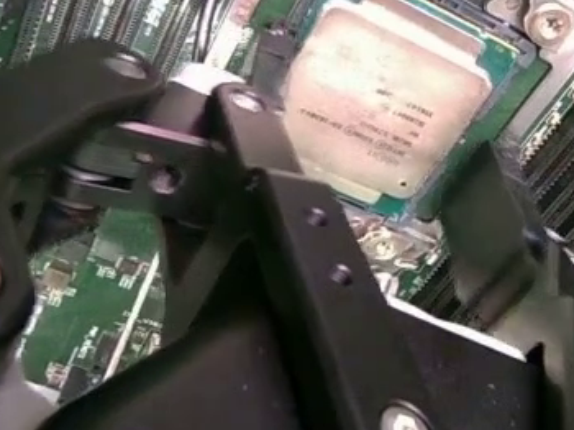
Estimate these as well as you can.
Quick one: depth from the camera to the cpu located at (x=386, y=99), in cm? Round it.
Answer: I'd say 14 cm.
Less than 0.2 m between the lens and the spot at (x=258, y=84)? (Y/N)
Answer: Y.
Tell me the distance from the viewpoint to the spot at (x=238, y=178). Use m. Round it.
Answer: I'd estimate 0.10 m.
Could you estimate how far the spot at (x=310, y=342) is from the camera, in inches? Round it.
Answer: About 3 in.
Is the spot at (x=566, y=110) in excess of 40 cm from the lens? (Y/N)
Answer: N.
